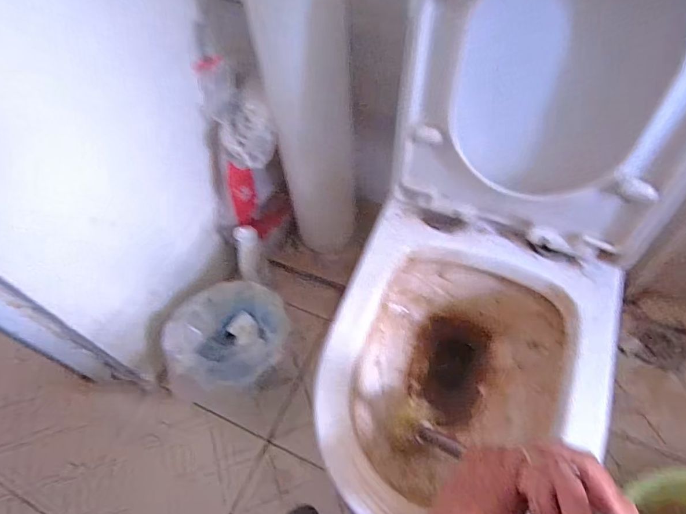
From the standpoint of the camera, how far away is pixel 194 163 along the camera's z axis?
0.844 meters

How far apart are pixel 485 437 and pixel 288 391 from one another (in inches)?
17.60

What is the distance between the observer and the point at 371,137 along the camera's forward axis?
2.840 ft

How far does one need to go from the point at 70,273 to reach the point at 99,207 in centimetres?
11.6

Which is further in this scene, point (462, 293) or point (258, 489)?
point (258, 489)

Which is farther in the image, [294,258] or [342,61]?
[294,258]

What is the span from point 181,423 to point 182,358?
0.685ft

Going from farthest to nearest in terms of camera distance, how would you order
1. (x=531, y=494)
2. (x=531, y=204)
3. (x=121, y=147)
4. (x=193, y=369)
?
(x=193, y=369), (x=121, y=147), (x=531, y=204), (x=531, y=494)

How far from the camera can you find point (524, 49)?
1.530 feet

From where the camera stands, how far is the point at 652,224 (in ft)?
1.618

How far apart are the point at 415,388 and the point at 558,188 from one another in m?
0.374

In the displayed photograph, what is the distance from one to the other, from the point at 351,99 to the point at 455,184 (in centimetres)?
30.7

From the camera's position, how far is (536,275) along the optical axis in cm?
61.3

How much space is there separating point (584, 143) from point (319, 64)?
439 millimetres

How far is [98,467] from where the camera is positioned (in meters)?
0.868

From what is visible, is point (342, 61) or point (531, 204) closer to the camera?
point (531, 204)

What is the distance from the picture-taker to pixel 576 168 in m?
0.514

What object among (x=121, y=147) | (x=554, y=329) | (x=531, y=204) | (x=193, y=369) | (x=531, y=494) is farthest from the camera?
(x=193, y=369)

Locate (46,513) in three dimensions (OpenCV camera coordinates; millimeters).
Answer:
(-576, 498, 822)

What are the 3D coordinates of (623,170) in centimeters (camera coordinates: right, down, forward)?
(32.2, -10.0, 47.5)

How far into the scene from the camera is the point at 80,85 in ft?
2.033

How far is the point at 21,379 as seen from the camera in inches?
40.92

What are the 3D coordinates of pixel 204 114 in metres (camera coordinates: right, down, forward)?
(-0.273, -0.282, 0.825)
